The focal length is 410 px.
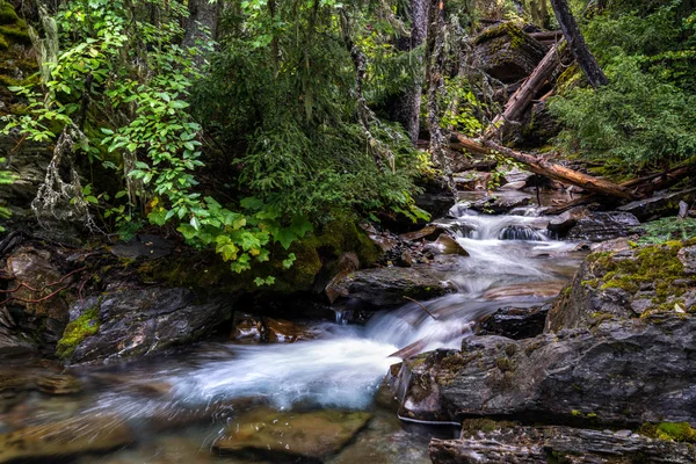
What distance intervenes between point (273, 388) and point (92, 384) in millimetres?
1876

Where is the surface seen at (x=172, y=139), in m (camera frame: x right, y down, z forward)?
(-1.79, -0.94, 4.13)

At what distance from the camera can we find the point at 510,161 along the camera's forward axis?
32.6 feet

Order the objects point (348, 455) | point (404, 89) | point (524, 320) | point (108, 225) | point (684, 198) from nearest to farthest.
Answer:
point (348, 455) → point (524, 320) → point (108, 225) → point (404, 89) → point (684, 198)

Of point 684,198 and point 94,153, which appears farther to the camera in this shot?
point 684,198

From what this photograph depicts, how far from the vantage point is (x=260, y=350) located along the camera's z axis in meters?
5.30

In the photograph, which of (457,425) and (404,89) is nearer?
(457,425)

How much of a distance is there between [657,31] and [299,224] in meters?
9.39

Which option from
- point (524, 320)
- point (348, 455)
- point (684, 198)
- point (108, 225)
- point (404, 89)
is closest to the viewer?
point (348, 455)

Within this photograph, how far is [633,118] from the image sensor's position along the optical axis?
7535 mm

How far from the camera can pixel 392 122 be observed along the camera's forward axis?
7.57 meters

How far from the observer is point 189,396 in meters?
4.22

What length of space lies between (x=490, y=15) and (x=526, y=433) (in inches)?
1089

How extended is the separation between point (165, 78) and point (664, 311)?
4.71m

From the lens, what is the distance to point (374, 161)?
518cm

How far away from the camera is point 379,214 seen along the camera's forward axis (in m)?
7.88

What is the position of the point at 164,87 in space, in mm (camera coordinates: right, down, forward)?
(-2074, -1629, 4574)

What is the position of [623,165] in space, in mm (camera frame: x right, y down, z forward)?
(6487, -1571, 9547)

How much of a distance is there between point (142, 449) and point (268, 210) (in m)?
2.59

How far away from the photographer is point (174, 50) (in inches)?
183

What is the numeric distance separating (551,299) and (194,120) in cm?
500

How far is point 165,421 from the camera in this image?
146 inches

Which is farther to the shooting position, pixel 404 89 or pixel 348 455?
pixel 404 89
